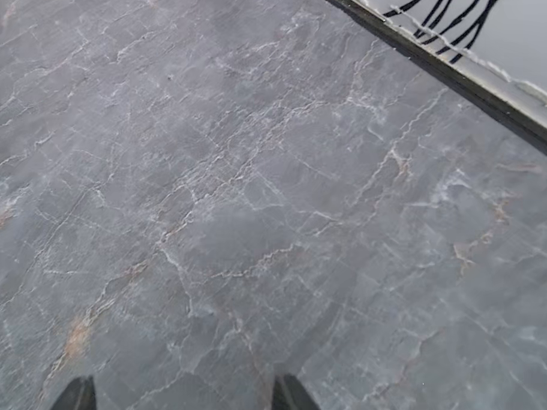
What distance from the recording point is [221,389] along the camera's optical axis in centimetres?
19.1

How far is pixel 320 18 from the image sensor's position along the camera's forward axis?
305 millimetres

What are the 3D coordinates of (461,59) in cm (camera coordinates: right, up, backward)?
(13.4, 10.2, -32.7)

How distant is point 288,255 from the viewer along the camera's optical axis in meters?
0.22

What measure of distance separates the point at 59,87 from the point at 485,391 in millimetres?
313

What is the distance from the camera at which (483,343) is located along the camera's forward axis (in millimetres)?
201

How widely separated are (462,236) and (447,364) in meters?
0.06

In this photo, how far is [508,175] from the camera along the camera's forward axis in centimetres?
23.8

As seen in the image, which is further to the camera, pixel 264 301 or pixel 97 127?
pixel 97 127

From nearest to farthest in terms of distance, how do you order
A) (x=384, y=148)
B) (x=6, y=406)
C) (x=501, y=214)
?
1. (x=6, y=406)
2. (x=501, y=214)
3. (x=384, y=148)

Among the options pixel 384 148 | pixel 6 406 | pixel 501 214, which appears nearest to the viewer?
pixel 6 406

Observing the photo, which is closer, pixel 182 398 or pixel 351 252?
pixel 182 398

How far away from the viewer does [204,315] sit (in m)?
0.21

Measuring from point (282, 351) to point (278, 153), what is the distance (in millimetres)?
107

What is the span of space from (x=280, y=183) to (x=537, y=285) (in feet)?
0.40

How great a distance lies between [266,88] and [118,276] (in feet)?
0.50

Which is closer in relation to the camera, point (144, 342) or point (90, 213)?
point (144, 342)

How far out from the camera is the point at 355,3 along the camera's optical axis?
38.2cm

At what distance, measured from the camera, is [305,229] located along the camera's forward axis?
22.7cm

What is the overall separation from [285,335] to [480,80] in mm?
232

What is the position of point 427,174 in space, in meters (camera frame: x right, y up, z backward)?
(0.079, 0.017, -0.240)

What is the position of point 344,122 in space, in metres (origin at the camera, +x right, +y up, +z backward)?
(0.041, 0.048, -0.259)

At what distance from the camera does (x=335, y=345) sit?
20.0cm
